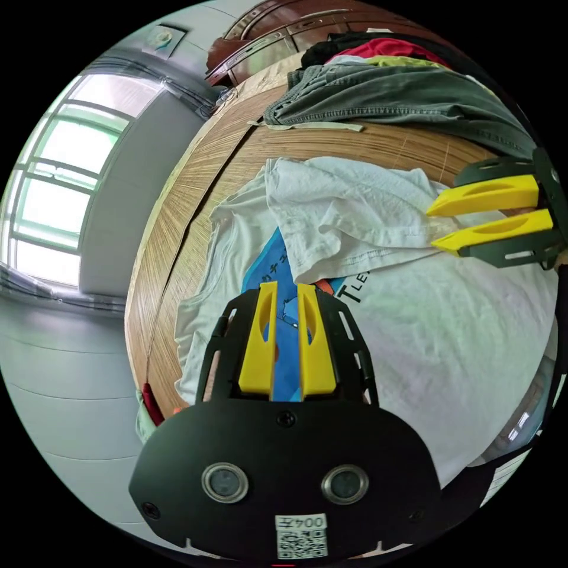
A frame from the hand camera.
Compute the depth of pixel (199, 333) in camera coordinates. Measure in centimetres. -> About 48.1 centimetres.
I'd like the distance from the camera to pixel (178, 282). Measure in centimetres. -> Roughly 62.8 centimetres.
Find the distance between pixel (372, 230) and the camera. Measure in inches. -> It's 9.8 inches away.
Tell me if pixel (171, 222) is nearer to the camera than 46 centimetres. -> No
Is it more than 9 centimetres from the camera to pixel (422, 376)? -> Yes
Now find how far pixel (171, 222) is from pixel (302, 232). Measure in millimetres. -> I'd say 901 millimetres.
